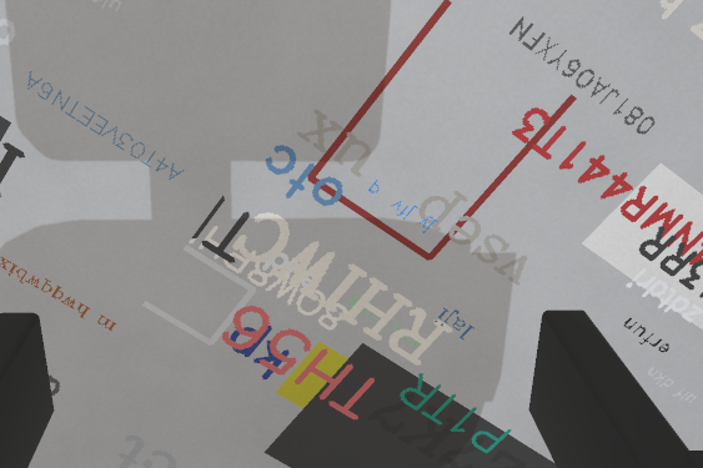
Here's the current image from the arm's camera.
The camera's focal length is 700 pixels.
L/R offset from the jaws to the spot at pixel <139, 116>:
0.030m left
planar gripper move to the spot at pixel <245, 167>:
0.009m left and 0.013m up
range to the spot at pixel <139, 116>:
0.141m
Camera frame vertical offset sign from the tool axis for the spot at pixel <139, 116>:
up
remaining TCP advance to the spot at pixel <245, 167>:
0.049m
